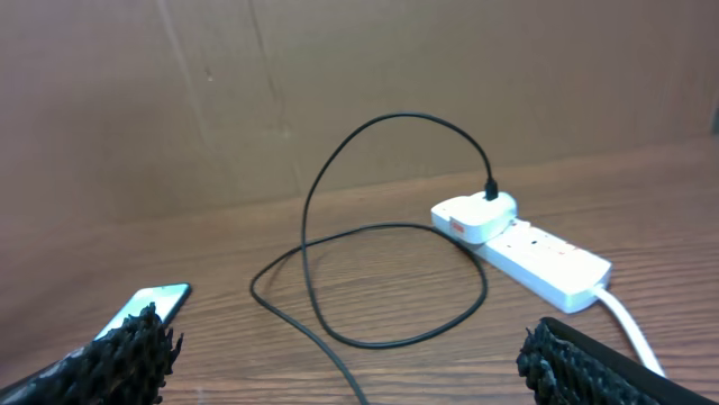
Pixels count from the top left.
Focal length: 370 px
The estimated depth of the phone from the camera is 43.5 centimeters.
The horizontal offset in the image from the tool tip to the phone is 22.7 centimeters to the left.
